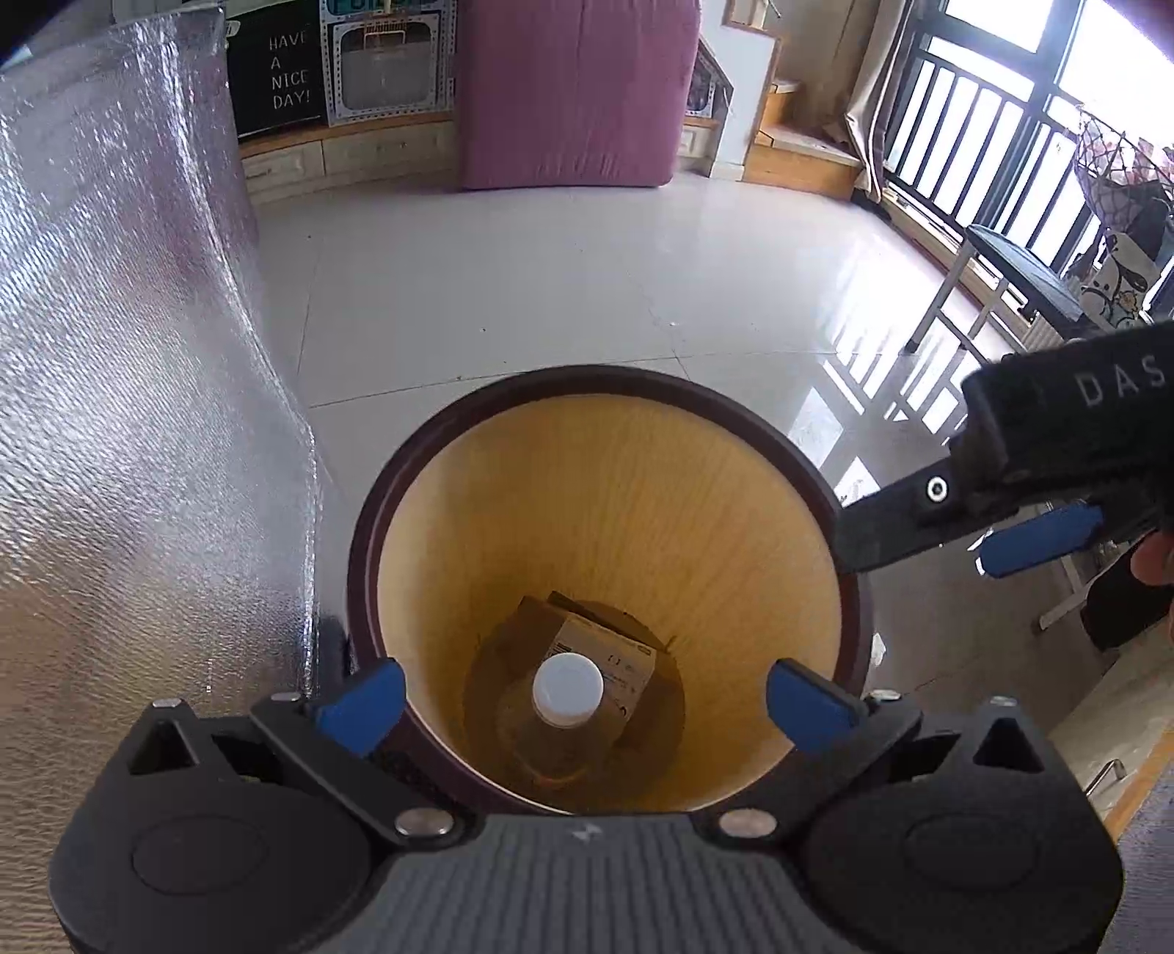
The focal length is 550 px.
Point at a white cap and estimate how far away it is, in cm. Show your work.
Pixel: (567, 690)
Edges: (555, 726), (579, 654)
Size in pixels = √((579 - 555)² + (726 - 654)²) = 76 px
True size ≈ 3.5 cm
Distance from the camera = focal length × true size / size in pixels = 550 × 3.5 / 76 = 25.3 cm
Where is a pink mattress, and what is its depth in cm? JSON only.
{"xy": [573, 89], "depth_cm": 123.3}
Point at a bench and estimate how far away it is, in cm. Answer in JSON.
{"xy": [1021, 279], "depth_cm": 88.6}
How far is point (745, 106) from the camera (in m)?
1.532
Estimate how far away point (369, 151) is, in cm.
139.6
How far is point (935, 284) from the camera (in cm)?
162.6
